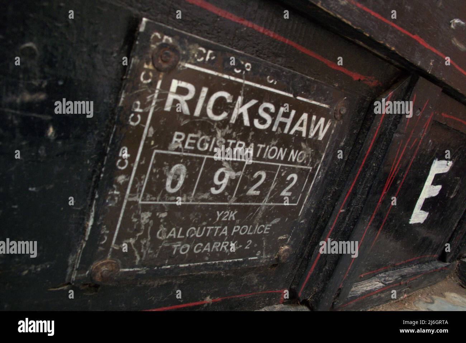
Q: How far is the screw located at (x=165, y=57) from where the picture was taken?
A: roughly 0.234 meters
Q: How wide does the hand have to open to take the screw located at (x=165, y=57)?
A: roughly 0.012 meters
